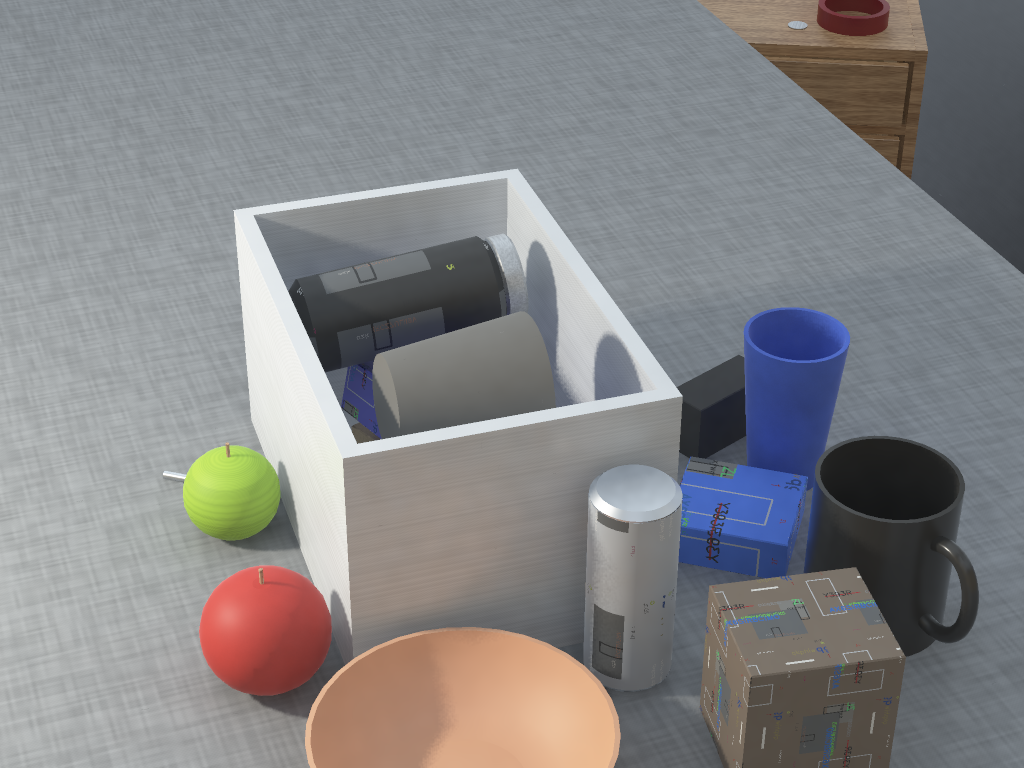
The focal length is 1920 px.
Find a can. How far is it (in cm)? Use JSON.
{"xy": [631, 576], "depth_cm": 108.6}
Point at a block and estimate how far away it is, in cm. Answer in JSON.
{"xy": [713, 409], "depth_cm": 131.9}
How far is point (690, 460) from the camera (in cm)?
128.6
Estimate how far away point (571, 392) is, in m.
1.27
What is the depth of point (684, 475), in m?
1.27
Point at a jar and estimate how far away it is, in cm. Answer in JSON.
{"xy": [408, 298], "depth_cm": 123.1}
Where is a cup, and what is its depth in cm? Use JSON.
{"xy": [463, 377], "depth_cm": 110.4}
